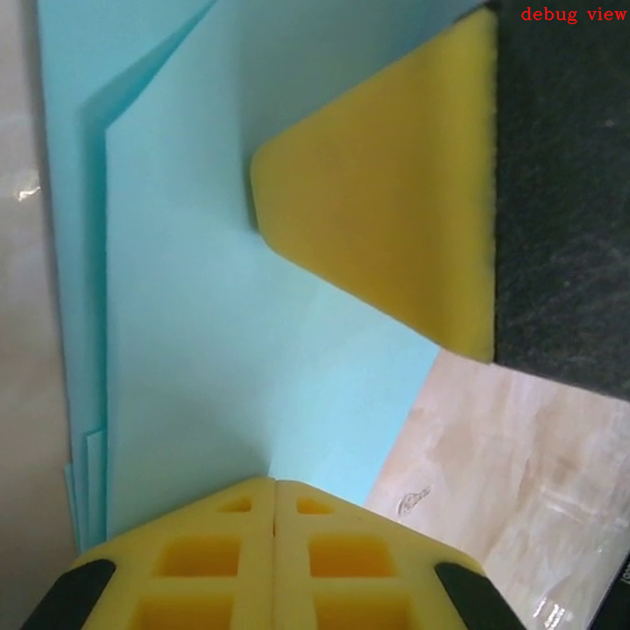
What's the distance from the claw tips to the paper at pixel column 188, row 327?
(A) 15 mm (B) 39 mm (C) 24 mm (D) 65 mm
B
